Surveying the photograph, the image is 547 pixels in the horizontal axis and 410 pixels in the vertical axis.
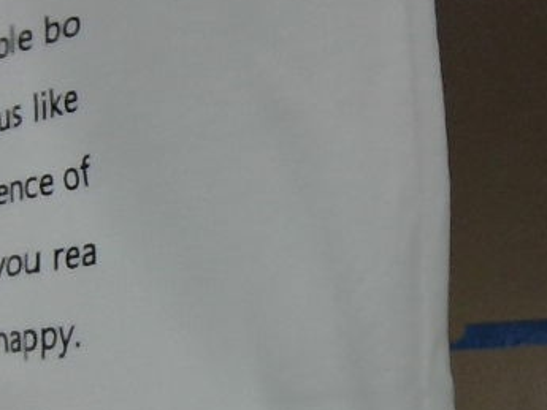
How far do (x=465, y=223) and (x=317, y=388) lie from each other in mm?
92

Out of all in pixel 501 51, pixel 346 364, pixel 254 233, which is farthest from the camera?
pixel 501 51

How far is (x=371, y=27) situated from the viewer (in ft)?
0.667

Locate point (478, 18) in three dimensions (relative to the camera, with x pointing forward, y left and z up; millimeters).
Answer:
(245, -69, 63)

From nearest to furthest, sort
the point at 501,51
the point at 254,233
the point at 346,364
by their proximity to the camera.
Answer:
the point at 346,364, the point at 254,233, the point at 501,51

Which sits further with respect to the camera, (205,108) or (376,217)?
(205,108)

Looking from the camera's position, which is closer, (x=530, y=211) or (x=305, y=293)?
(x=305, y=293)

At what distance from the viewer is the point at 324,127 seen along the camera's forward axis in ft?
0.680

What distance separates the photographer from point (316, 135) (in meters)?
0.208

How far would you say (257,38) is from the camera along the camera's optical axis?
0.220 meters

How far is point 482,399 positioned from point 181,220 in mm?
130

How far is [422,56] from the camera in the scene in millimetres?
197

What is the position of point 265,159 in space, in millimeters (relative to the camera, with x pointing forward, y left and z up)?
(216, 2, 13)

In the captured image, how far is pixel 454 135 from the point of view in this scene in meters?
0.252

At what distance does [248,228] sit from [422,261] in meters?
0.055

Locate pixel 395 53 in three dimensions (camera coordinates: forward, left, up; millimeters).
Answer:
(200, -33, 42)

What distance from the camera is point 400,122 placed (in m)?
0.197

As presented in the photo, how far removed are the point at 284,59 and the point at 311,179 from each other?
0.120ft

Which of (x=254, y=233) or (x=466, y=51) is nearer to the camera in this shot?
(x=254, y=233)

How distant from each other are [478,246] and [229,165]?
9.6 cm

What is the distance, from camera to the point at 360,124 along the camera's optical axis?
0.663ft

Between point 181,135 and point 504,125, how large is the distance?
0.109m

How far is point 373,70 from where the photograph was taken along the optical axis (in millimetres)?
202
